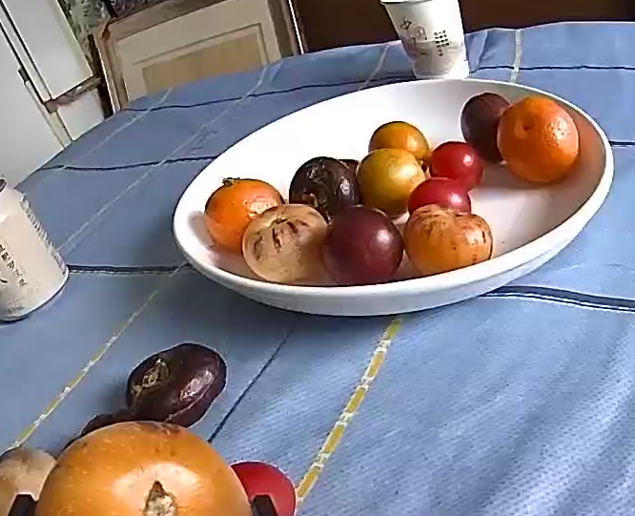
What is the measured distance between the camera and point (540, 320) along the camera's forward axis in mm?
247

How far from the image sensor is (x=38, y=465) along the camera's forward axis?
19.7cm

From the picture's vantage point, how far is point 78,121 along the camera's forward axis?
65.41 inches

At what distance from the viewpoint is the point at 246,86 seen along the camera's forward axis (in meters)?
0.698

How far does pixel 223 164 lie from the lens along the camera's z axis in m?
0.402

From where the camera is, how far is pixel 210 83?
2.507ft

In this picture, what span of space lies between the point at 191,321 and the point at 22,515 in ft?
0.736

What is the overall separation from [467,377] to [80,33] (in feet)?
5.789

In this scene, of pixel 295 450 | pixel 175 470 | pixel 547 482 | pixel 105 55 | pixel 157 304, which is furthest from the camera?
pixel 105 55

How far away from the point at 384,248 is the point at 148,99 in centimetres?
63.6

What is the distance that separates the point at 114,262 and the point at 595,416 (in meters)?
0.331

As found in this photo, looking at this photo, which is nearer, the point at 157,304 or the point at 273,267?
the point at 273,267

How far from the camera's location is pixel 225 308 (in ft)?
1.030

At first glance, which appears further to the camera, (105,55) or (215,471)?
(105,55)

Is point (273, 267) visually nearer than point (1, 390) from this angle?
Yes

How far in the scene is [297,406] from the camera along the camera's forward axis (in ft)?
0.785

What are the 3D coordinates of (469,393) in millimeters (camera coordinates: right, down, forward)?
(62, 50, 224)

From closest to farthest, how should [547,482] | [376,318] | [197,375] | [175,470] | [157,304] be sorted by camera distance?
[175,470] → [547,482] → [197,375] → [376,318] → [157,304]

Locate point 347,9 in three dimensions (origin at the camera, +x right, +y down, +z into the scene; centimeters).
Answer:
(10.5, -60.4, 135.1)

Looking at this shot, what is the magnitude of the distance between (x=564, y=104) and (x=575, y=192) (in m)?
0.079

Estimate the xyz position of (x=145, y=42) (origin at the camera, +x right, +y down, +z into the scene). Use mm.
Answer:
(-448, -628, 1551)

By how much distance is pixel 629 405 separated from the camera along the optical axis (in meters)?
0.197

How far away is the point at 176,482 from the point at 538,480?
5.45 inches
